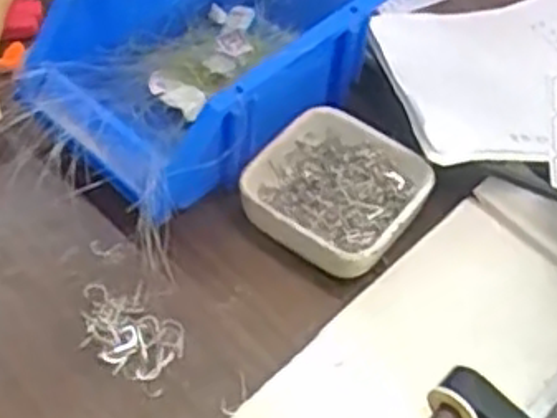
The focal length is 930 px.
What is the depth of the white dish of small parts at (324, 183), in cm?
48.8
